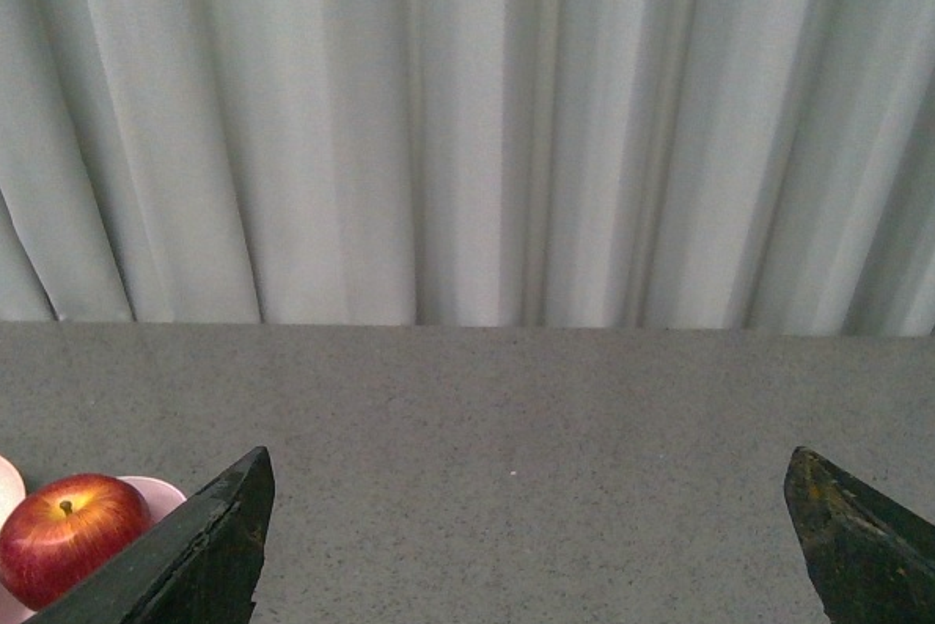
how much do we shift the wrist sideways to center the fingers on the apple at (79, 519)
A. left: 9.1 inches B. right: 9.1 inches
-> A
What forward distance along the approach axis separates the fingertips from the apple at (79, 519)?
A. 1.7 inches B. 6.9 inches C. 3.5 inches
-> B
